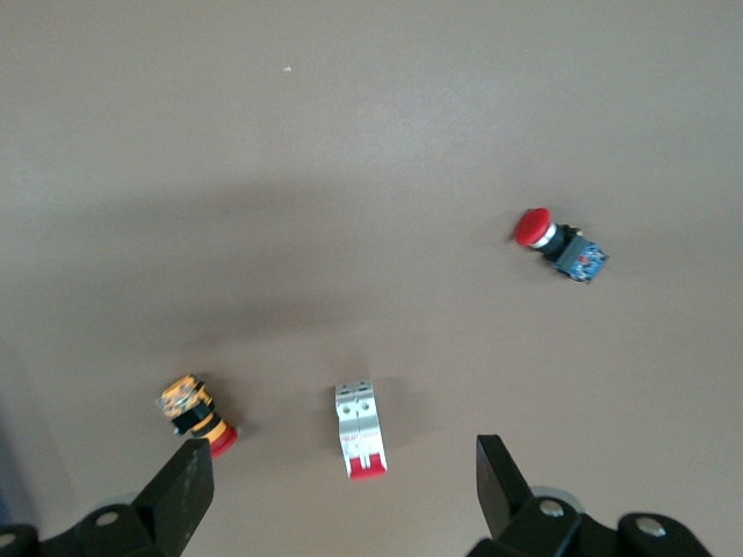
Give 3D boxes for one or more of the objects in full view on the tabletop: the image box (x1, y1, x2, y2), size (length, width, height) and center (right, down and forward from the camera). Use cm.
- white circuit breaker: [336, 381, 387, 480], [6.6, 3.5, 6.7], [-1.0, 13.4, 41.6] cm
- red emergency stop button: [514, 208, 555, 247], [3.5, 2.2, 3.3], [14.5, -4.5, 40.1] cm

